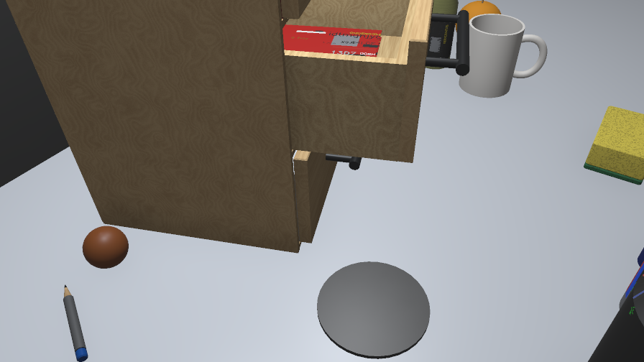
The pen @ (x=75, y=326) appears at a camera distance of 41.4 centimeters.
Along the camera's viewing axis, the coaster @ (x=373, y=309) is 42.5 centimeters out.
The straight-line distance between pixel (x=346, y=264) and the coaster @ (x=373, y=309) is 5.8 centimeters.
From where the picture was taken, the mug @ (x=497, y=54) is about 64.9 centimeters away.
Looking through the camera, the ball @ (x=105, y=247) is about 44.8 centimeters away.
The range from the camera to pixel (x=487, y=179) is 55.8 centimeters.
